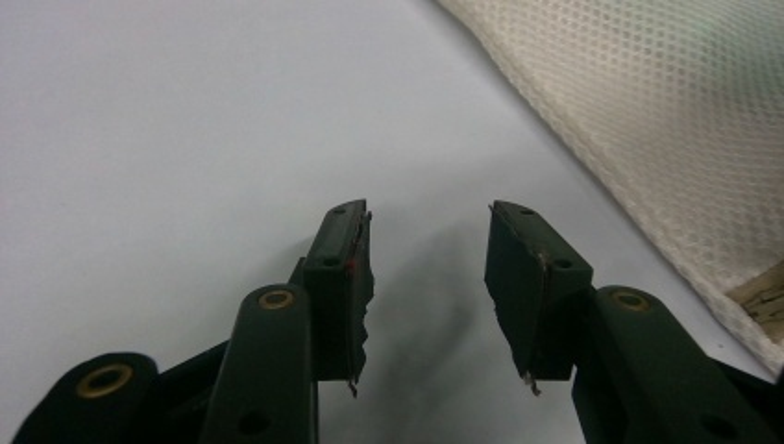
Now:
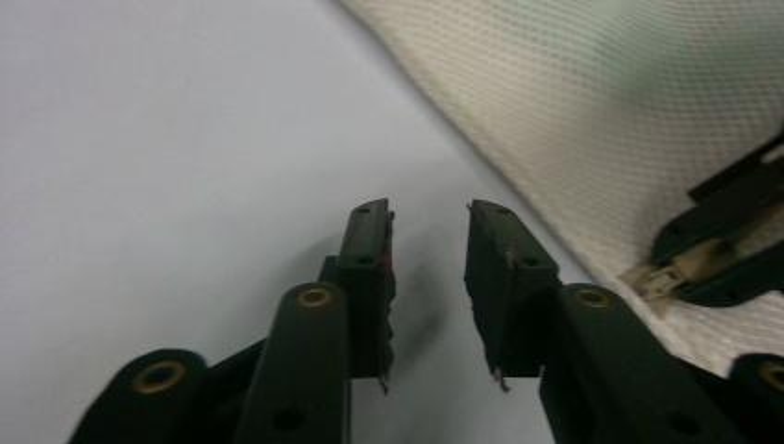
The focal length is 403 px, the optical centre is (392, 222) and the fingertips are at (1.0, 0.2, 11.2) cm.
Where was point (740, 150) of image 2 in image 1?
out of view
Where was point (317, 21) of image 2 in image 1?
[408, 16]
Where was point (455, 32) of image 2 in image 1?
[553, 28]
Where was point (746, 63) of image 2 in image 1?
out of view
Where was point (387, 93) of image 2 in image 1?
[478, 90]
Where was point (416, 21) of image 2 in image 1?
[513, 17]
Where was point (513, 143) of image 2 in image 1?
[610, 146]
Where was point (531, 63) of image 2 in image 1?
[633, 62]
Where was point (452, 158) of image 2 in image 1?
[544, 158]
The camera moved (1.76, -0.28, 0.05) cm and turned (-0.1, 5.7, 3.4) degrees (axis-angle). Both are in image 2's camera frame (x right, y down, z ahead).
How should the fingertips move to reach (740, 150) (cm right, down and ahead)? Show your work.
In image 1: out of view, so can't triangulate
Depth ≈ 14.6 cm
Right of the camera ≈ 12.8 cm
Down from the camera ≈ -2.6 cm
From the fingertips = (right, down, depth) - fingertips = (12.8, -2.6, 14.6) - (1.0, 0.2, 11.2) = (11.8, -2.8, 3.4) cm
Would the fingertips close on that exact spot? no
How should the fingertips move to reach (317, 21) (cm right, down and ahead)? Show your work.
In image 1: (408, 16)
Lens distortion: small
With the camera's turn undone = (408, 16) rotated by (0.1, -5.7, -3.4) degrees = (356, 15)
Shift in x = 356 - 317 = 39 px
Pixels from centre = 356 - 392 = -36 px
Depth = (focal length × move right - pixels from centre × move ahead) / shift = (403 × 1.76 - (-36) × 0.05) / 39 = (709.28 - (-1.8)) / 39 = 711.08 / 39 = 18.2 cm
Right of the camera = (x - centre x) × depth / focal length = (317 - 392) × 18.2 / 403 = -3.4 cm
Down from the camera = (y - centre y) × depth / focal length = (21 - 222) × 18.2 / 403 = -9.1 cm
From the fingertips = (right, down, depth) - fingertips = (-3.4, -9.1, 18.2) - (1.0, 0.2, 11.2) = (-4.4, -9.3, 7.0) cm
Would the fingertips close on that exact spot? no
